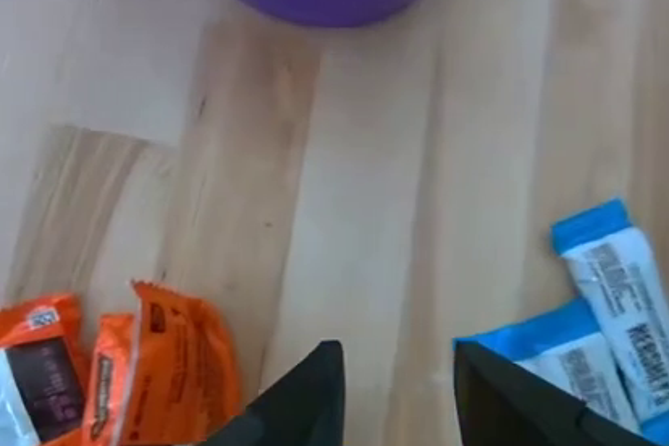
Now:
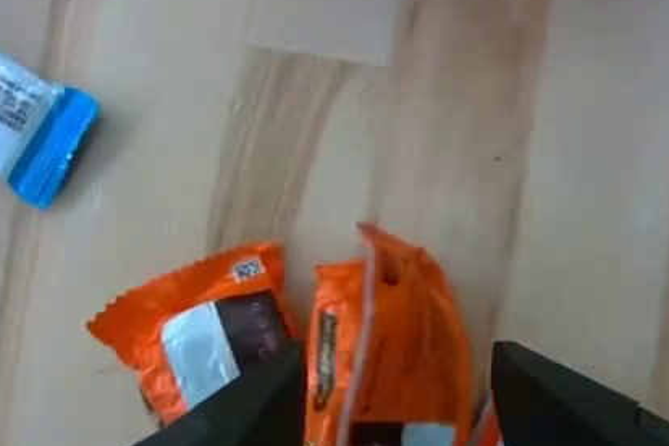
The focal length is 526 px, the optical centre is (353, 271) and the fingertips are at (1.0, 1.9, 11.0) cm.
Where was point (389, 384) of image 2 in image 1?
[154, 414]
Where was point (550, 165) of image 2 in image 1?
[311, 232]
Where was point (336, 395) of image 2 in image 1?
[109, 424]
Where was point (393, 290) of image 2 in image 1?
[161, 336]
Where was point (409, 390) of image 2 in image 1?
[174, 418]
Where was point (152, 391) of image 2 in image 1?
out of view
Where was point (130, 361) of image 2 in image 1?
out of view
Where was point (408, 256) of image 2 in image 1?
[180, 308]
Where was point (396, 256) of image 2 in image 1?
[166, 308]
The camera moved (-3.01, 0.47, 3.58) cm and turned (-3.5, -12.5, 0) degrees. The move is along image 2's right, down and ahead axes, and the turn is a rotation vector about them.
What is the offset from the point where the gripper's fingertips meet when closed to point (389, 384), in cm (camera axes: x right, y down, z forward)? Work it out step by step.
Match in image 1: (154, 414)
Lens distortion: small
Corrected for the turn = (154, 414) rotated by (3.5, 12.5, 0) degrees = (279, 373)
Disparity in x = 279 − 389 = -110 px
Pixels from centre = 279 − 353 = -74 px
Depth = (focal length × move right − pixels from centre × move ahead) / disparity = (526 × (-3.01) − (-74) × 3.58) / (-110) = (-1583.26 − (-264.92)) / (-110) = -1318.34 / (-110) = 12.0 cm
Right of the camera = (x − centre x) × depth / focal length = (389 − 353) × 12.0 / 526 = 0.8 cm
Down from the camera = (y − centre y) × depth / focal length = (384 − 271) × 12.0 / 526 = 2.6 cm
From the fingertips = (right, down, depth) − fingertips = (0.8, 2.6, 12.0) − (1.0, 1.9, 11.0) = (-0.2, 0.7, 1.0) cm
Between the fingers? maybe
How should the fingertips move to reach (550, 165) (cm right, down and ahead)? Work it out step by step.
Match in image 1: (311, 232)
Lens distortion: small
Corrected for the turn = (311, 232) rotated by (3.5, 12.5, 0) degrees = (426, 199)
Disparity in x = 426 − 550 = -124 px
Pixels from centre = 426 − 353 = 73 px
Depth = (focal length × move right − pixels from centre × move ahead) / disparity = (526 × (-3.01) − 73 × 3.58) / (-124) = (-1583.26 − 261.34) / (-124) = -1844.6 / (-124) = 14.9 cm
Right of the camera = (x − centre x) × depth / focal length = (550 − 353) × 14.9 / 526 = 5.6 cm
Down from the camera = (y − centre y) × depth / focal length = (165 − 271) × 14.9 / 526 = -3.0 cm
From the fingertips = (right, down, depth) − fingertips = (5.6, -3.0, 14.9) − (1.0, 1.9, 11.0) = (4.6, -4.9, 3.9) cm
Between the fingers? no
